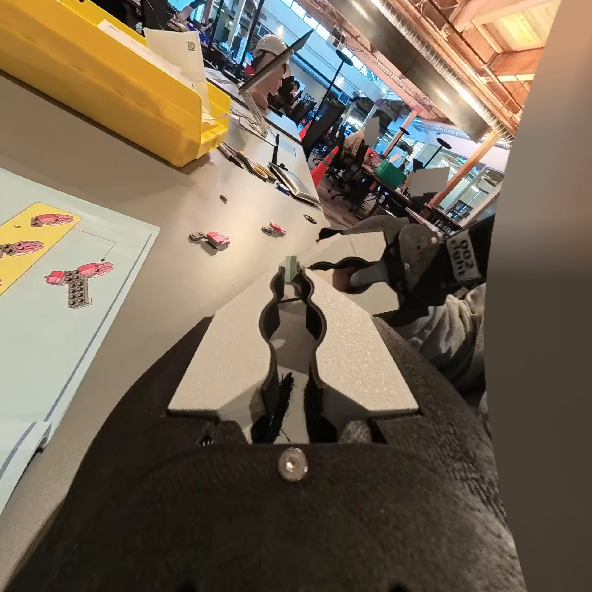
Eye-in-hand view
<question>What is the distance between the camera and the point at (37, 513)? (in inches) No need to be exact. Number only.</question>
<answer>4</answer>
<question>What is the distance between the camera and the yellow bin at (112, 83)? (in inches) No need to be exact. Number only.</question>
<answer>12</answer>
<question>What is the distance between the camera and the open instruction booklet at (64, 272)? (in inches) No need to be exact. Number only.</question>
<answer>7</answer>
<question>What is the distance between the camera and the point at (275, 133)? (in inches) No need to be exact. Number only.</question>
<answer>54</answer>
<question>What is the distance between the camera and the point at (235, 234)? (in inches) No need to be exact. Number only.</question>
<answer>13</answer>
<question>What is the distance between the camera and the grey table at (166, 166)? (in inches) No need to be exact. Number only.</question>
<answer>14</answer>
